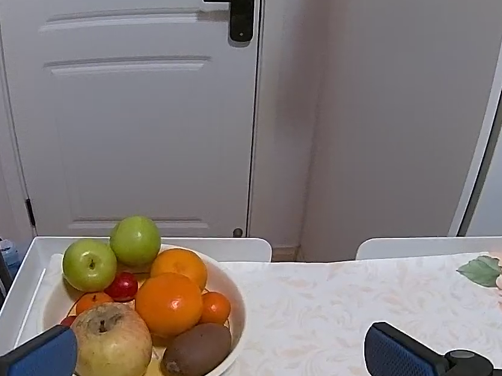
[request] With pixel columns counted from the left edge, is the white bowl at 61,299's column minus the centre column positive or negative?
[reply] Negative.
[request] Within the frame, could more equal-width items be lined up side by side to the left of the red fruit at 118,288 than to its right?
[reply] No.
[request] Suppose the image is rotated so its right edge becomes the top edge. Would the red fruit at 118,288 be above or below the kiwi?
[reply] Below.
